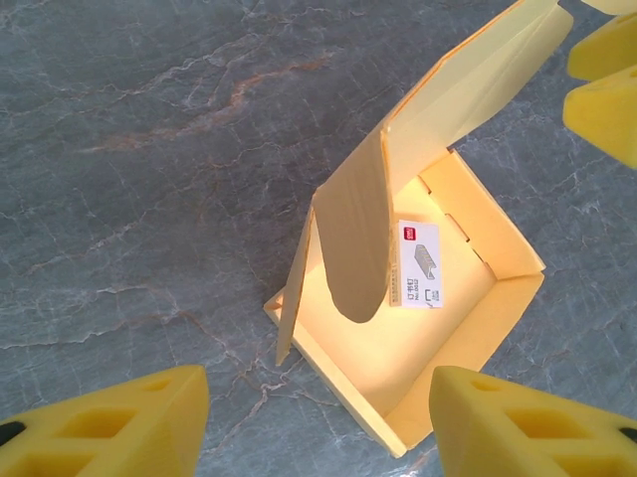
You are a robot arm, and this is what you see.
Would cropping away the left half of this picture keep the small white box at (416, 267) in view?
Yes
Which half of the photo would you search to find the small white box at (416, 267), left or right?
Right
